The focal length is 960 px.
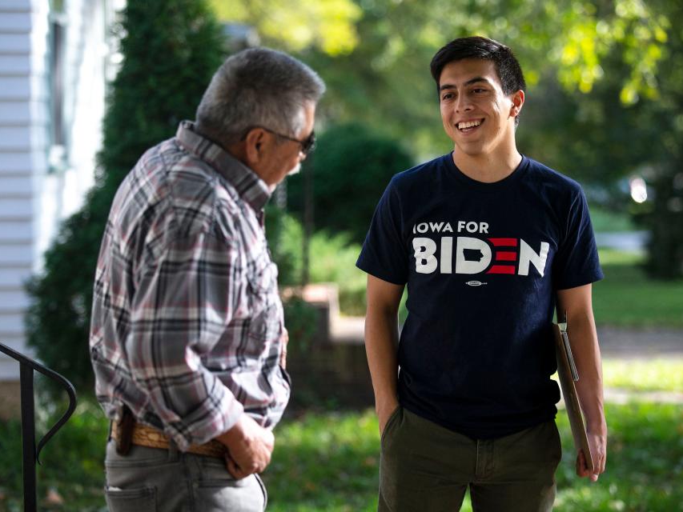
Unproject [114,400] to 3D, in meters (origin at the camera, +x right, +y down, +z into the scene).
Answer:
(-0.58, 0.37, 2.45)

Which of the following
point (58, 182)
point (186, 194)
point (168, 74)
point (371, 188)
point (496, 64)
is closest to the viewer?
point (186, 194)

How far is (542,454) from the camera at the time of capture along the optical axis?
2.95 metres

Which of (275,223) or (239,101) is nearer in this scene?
(239,101)

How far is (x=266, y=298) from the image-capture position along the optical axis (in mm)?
2420

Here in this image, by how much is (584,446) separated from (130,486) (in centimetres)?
140

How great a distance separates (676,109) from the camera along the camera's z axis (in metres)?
22.8

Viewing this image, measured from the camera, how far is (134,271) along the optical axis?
2.33 m

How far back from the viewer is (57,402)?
697 cm

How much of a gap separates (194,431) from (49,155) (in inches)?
229

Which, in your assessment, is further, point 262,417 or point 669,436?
point 669,436

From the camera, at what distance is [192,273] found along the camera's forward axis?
7.27 feet

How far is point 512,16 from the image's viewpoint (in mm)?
11346

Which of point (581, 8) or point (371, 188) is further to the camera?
point (371, 188)

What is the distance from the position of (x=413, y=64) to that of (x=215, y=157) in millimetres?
26516

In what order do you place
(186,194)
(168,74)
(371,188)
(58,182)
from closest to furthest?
1. (186,194)
2. (168,74)
3. (58,182)
4. (371,188)

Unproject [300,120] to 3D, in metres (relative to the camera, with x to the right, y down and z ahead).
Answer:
(-0.10, -0.34, 2.42)

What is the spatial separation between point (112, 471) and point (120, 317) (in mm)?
417

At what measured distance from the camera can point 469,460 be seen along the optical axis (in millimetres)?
2913

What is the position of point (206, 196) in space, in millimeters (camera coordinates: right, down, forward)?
(-320, -141, 2277)

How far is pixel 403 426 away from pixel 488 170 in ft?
2.77

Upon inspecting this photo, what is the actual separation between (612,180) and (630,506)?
21.4m

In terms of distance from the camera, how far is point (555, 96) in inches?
1070
